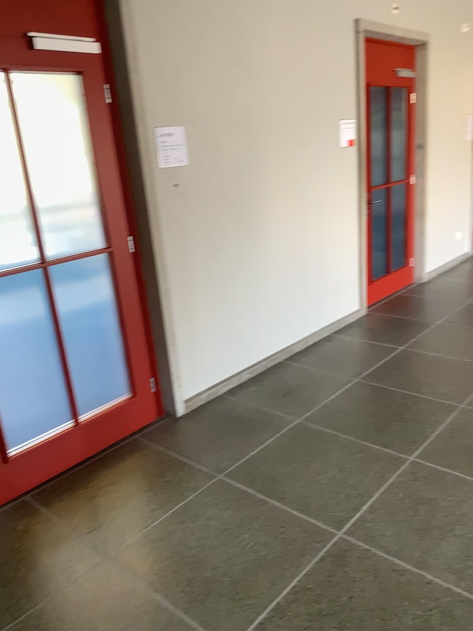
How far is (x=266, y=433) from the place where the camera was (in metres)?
2.98

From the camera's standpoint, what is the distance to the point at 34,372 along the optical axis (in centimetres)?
266

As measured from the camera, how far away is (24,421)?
2.64m

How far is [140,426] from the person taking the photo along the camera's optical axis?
10.3 ft

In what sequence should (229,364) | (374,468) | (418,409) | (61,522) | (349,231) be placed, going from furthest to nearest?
1. (349,231)
2. (229,364)
3. (418,409)
4. (374,468)
5. (61,522)

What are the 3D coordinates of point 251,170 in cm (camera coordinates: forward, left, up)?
(352, -11, 93)

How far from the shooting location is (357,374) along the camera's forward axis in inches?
144

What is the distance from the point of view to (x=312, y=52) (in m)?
3.86

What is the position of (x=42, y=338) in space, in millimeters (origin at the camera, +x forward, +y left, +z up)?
(2676, 986, -148)

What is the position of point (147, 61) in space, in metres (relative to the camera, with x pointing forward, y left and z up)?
(2.82, 0.47, 1.32)

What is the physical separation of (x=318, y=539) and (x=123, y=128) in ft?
7.23

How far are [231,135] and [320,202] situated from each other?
111 cm

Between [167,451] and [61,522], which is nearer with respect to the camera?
[61,522]

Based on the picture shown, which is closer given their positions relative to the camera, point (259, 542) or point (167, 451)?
point (259, 542)

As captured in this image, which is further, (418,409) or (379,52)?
(379,52)

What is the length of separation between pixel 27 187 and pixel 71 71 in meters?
0.61

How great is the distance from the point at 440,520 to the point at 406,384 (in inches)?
52.3

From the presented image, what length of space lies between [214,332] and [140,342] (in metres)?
0.57

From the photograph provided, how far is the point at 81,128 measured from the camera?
8.63 ft

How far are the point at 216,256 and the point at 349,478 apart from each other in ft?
5.21

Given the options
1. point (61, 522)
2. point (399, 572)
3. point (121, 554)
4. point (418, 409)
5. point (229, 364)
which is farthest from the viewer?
point (229, 364)

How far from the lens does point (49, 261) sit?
2547 mm

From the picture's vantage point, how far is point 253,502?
7.87ft
